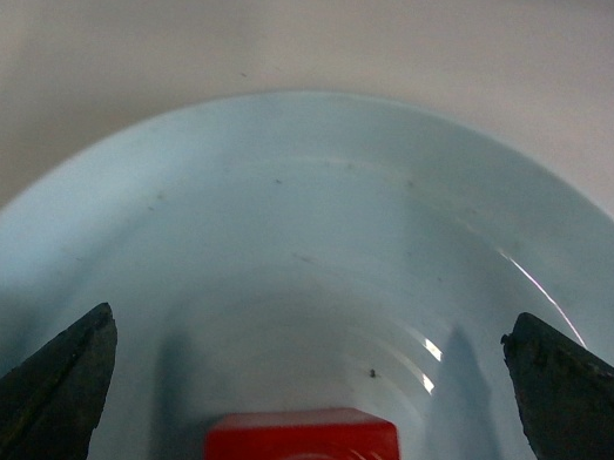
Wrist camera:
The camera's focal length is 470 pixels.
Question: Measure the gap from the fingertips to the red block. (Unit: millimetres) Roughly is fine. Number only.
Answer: 26

